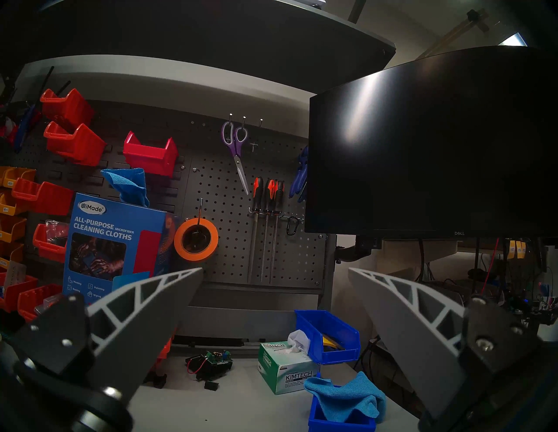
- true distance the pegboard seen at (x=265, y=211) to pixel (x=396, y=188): 364 millimetres
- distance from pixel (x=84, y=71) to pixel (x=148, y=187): 640 millimetres
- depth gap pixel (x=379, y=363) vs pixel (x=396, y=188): 337 millimetres
